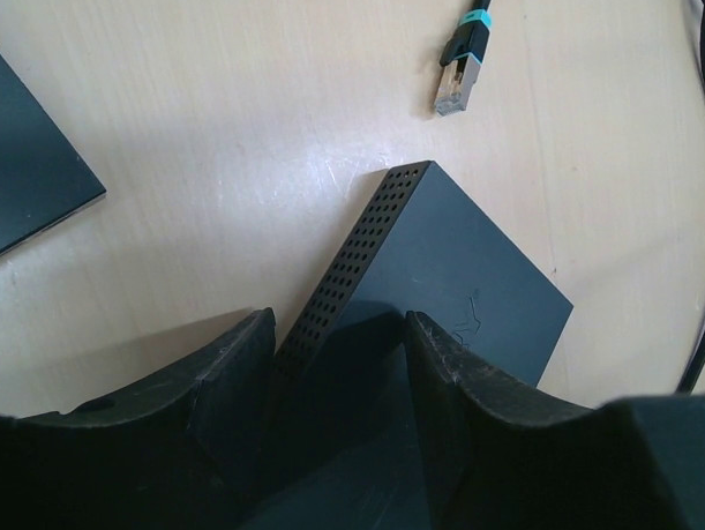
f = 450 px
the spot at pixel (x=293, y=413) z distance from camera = 13.1 centimeters
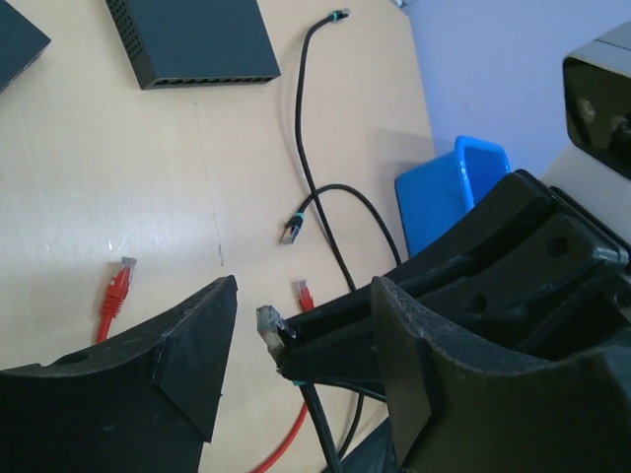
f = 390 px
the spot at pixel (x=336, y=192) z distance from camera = 50.9 centimeters
